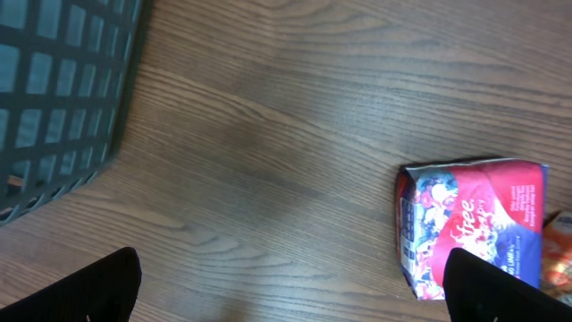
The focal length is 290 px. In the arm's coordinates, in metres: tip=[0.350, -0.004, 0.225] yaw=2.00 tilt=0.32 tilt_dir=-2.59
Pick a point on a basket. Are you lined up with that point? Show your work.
Basket: at (72, 39)
Where the gripper would land: (294, 164)
Gap right in the image ≈ -0.153 m
Gap up in the image ≈ 0.101 m
Image right, in the arm's axes = (cos(yaw), sin(yaw)) = (cos(2.00), sin(2.00)) = (-0.416, 0.909)
Image up, in the arm's axes = (-sin(yaw), cos(yaw)) = (-0.909, -0.416)
Move = gap right * image right + gap up * image up = -0.153 * (-0.416, 0.909) + 0.101 * (-0.909, -0.416) = (-0.028, -0.181) m
New position = tip + move = (0.350, -0.004) + (-0.028, -0.181) = (0.322, -0.185) m
Length of the move = sqrt((-0.028)^2 + (-0.181)^2) = 0.183 m
Lined up (within 0.02 m)? 0.183 >= 0.02, so no
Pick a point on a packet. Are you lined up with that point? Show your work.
Packet: at (469, 204)
Where the gripper would land: (294, 164)
Gap right in the image ≈ 0.162 m
Gap up in the image ≈ -0.026 m
Image right, in the arm's axes = (cos(yaw), sin(yaw)) = (cos(2.00), sin(2.00)) = (-0.416, 0.909)
Image up, in the arm's axes = (-sin(yaw), cos(yaw)) = (-0.909, -0.416)
Move = gap right * image right + gap up * image up = 0.162 * (-0.416, 0.909) + (-0.026) * (-0.909, -0.416) = (-0.044, 0.158) m
New position = tip + move = (0.350, -0.004) + (-0.044, 0.158) = (0.306, 0.154) m
Length of the move = sqrt((-0.044)^2 + 0.158^2) = 0.164 m
Lined up (within 0.02 m)? 0.164 >= 0.02, so no
